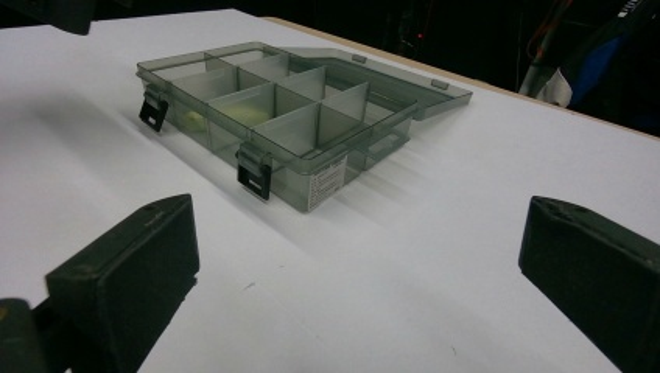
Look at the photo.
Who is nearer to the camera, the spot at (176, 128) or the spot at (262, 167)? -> the spot at (262, 167)
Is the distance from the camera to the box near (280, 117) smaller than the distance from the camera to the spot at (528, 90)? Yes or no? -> yes
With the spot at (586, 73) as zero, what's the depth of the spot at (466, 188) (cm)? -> -55.8 centimeters
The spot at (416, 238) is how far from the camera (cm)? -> 20.1 centimeters
